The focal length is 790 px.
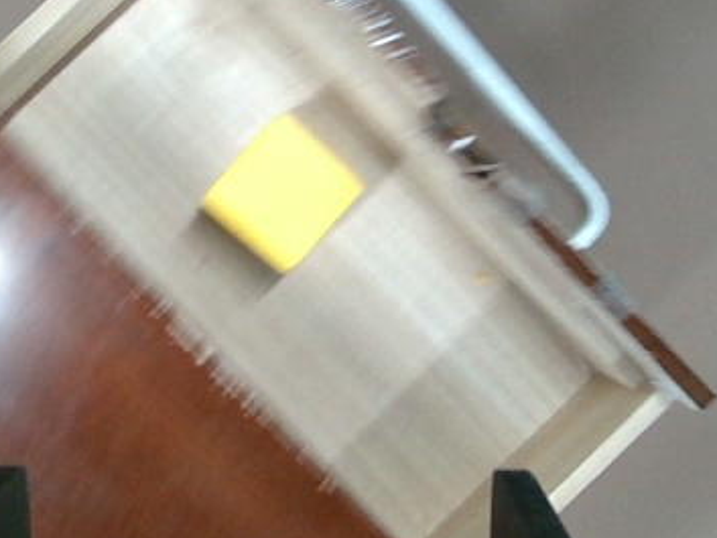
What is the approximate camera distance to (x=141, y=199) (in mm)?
396

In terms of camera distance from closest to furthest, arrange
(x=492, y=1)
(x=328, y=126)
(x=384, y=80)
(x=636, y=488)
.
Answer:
(x=384, y=80) < (x=328, y=126) < (x=492, y=1) < (x=636, y=488)

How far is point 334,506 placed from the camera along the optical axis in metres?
0.319

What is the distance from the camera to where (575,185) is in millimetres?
400

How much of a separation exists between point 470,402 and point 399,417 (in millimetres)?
39

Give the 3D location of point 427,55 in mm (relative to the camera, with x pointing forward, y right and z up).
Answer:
(501, 44, 137)

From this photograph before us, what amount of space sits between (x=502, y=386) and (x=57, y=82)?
0.281 m

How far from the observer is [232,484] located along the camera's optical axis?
312 millimetres

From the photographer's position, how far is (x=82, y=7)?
33.6 centimetres

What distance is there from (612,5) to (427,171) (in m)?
0.215

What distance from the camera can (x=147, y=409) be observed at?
0.991ft

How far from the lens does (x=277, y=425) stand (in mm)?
313

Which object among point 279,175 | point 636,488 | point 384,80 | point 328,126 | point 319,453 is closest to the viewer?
point 384,80

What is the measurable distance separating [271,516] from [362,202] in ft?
0.551

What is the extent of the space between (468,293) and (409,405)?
68mm

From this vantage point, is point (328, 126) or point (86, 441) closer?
point (86, 441)

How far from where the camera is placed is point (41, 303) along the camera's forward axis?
0.291m

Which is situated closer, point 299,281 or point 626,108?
point 299,281

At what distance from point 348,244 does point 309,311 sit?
0.041 metres

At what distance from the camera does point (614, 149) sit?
0.527m

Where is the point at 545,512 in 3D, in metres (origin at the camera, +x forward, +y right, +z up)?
(0.136, 0.031, -0.040)

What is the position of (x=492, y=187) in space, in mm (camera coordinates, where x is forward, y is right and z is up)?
(346, 58, 36)

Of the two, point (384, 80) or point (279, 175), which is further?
point (279, 175)
